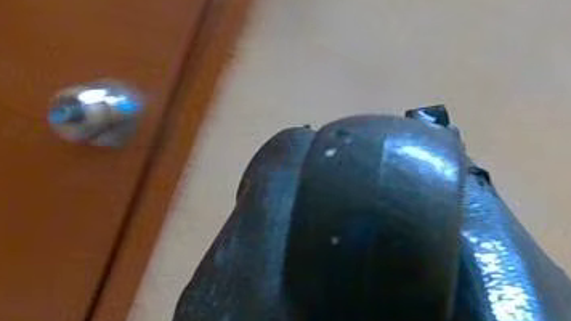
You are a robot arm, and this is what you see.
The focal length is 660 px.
The estimated width of the round silver knob seen at 97,113 is 53 millimetres.
Measured along its longest side, the round silver knob seen at 97,113 is about 78 millimetres.
